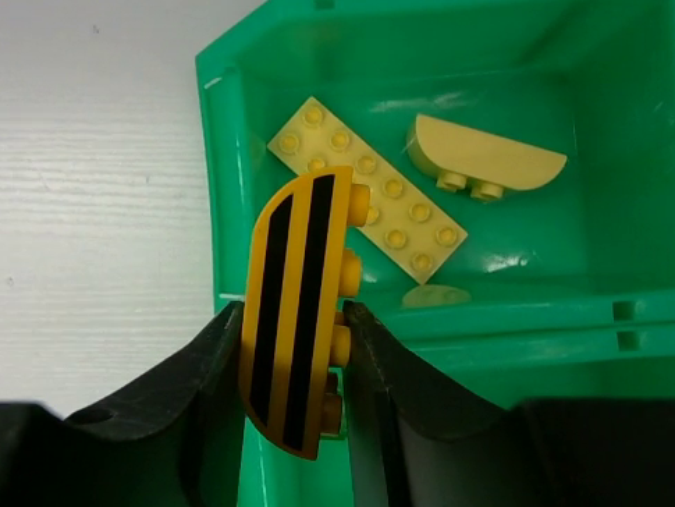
Relative to the camera, the point at x=629, y=17 sits at a depth of 200 mm.
The point at x=487, y=205 is at a depth of 258 mm.
In camera coordinates, the point at x=421, y=369 has a depth of 95 mm.
The point at x=459, y=145 appears at a camera distance of 227 mm.
The camera sees the point at x=427, y=25 at a depth of 197 mm.
Measured in 3D, the distance from the point at x=511, y=396 to the point at x=487, y=205 is 87 mm.
The camera sees the point at x=511, y=396 at a depth of 257 mm.
The point at x=443, y=321 sits 182 mm from the camera.
